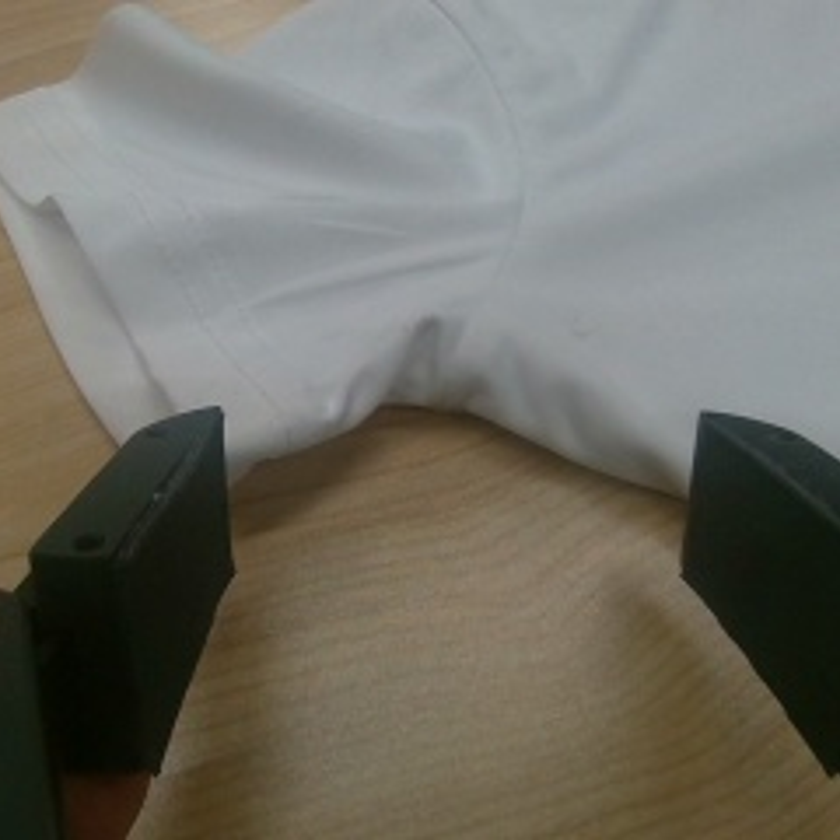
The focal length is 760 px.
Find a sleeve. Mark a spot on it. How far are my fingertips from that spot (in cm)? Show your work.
Where the fingertips would meet: at (457, 470), depth ≈ 11.4 cm
Sleeve: at (260, 211), depth ≈ 13.9 cm
Ahead = object depth − fingertip depth = 13.9 − 11.4 = 2.5 cm
Right of the fingertips ≈ -3.4 cm
Down from the fingertips ≈ -4.6 cm
Straight-line distance = √(ahead² + right² + down²) = √(2.5² + (-3.4)² + (-4.6)²) = 6.2 cm
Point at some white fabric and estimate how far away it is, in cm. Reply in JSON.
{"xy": [579, 218], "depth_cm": 15.4}
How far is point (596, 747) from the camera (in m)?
0.10
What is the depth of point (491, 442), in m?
0.12
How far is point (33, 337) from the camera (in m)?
0.14
